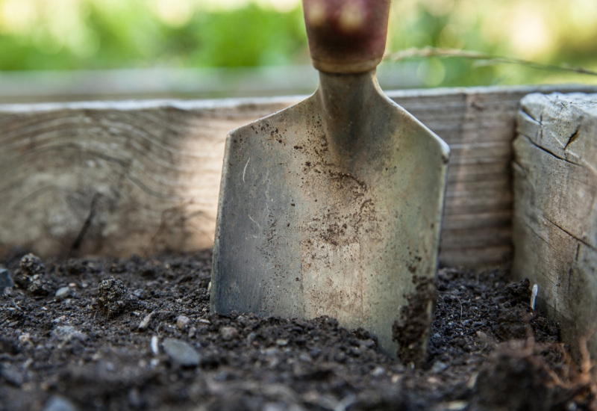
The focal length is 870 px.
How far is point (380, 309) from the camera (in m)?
0.323
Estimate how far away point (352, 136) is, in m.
0.331
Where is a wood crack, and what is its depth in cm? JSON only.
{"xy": [85, 226], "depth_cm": 40.8}
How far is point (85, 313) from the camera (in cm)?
34.1
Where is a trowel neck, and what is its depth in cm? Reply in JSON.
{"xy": [346, 108], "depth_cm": 32.4}
